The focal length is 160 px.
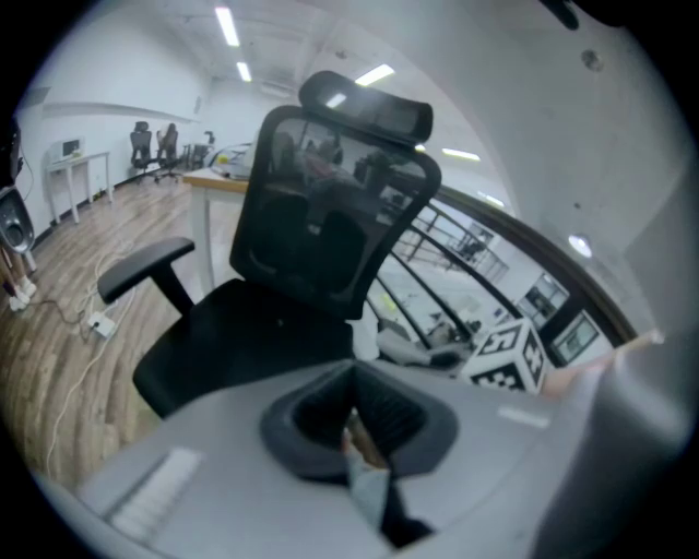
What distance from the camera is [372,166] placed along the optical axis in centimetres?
37.1

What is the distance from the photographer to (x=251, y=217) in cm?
40.5

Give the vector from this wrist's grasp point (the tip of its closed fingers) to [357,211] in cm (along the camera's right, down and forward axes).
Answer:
(0.9, -23.4, 30.0)

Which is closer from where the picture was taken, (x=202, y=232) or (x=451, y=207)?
(x=202, y=232)

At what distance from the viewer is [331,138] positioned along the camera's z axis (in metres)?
0.348

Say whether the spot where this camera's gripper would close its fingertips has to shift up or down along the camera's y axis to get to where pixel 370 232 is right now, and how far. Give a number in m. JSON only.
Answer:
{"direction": "up", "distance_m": 0.182}

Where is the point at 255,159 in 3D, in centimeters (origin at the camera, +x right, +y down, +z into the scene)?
(-26.8, -33.6, 35.7)

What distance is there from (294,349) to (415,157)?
0.607 meters

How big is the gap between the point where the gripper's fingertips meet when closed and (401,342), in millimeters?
197

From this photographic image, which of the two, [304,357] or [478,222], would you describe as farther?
[478,222]

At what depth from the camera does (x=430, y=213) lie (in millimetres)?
2073

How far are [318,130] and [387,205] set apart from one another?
279 millimetres

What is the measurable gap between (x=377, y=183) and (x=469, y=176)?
551.5cm

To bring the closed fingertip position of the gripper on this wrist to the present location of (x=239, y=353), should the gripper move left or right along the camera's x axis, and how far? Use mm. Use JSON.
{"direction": "left", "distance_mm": 279}

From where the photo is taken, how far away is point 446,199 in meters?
0.583

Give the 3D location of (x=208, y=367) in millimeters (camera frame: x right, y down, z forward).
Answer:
(-318, 195, 269)

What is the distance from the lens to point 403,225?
16.43 inches

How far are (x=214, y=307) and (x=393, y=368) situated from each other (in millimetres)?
508

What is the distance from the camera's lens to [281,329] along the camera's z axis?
442 mm

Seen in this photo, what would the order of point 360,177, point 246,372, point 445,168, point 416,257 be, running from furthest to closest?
point 445,168 → point 416,257 → point 360,177 → point 246,372

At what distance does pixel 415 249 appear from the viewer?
2.483m

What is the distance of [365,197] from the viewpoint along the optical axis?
1.305 feet

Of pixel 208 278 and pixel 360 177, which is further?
pixel 208 278

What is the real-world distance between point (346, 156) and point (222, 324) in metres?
0.550

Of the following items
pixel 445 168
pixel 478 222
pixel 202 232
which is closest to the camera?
pixel 202 232

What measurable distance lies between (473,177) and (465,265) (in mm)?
5259

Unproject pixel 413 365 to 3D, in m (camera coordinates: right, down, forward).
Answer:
(0.103, 0.141, 0.244)
